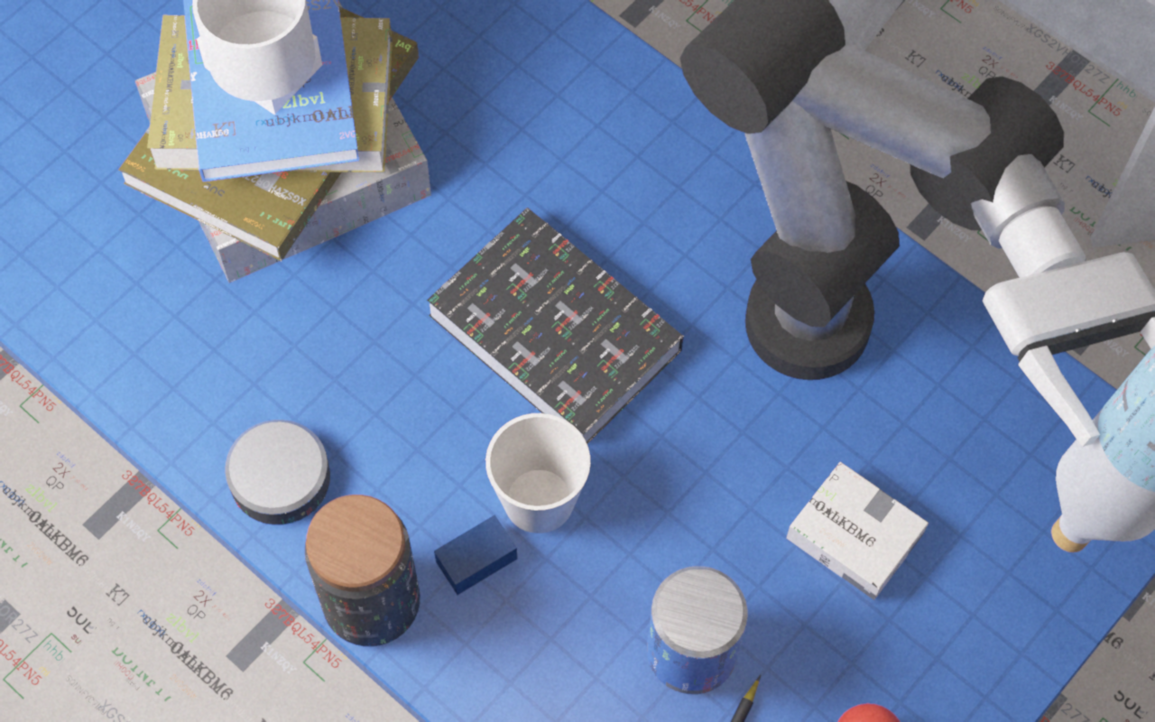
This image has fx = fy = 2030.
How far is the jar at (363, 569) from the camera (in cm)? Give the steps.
True size: about 7.8 cm
Opposite edges: (314, 586), (411, 554)
Size in pixels = sqrt((411 - 314)^2 + (586 - 554)^2) = 102 px
Depth = focal length * true size / size in pixels = 2030 * 7.8 / 102 = 155.2 cm
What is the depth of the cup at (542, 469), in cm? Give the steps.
True size: about 9.3 cm
Opposite edges: (516, 418), (567, 519)
Size in pixels = sqrt((567 - 516)^2 + (519 - 418)^2) = 113 px
Depth = focal length * true size / size in pixels = 2030 * 9.3 / 113 = 167.1 cm
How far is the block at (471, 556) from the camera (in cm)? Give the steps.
True size: about 6.2 cm
Opposite edges: (444, 573), (508, 535)
Size in pixels = sqrt((508 - 444)^2 + (573 - 535)^2) = 74 px
Depth = focal length * true size / size in pixels = 2030 * 6.2 / 74 = 170.1 cm
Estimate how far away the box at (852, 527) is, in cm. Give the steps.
True size: about 9.0 cm
Opposite edges: (812, 498), (901, 562)
Size in pixels = sqrt((901 - 812)^2 + (562 - 498)^2) = 110 px
Depth = focal length * true size / size in pixels = 2030 * 9.0 / 110 = 166.1 cm
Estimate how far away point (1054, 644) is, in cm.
166.8
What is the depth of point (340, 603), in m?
1.563
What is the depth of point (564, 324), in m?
1.755
